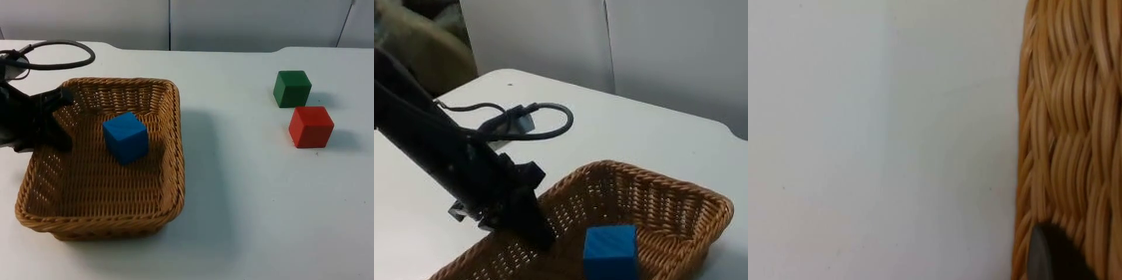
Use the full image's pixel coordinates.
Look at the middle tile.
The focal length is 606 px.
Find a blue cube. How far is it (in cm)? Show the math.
Position in the image: (609, 258)
Edges: (583, 263), (636, 261)
Span in the image = sqrt((636 - 583)^2 + (263 - 261)^2) = 53 px
Physical span ≈ 5.1 cm
Depth = focal length * physical span / span in the image = 606 * 5.1 / 53 = 58.3 cm
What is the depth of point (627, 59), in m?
1.037
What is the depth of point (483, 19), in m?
1.251
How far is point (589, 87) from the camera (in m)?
1.143
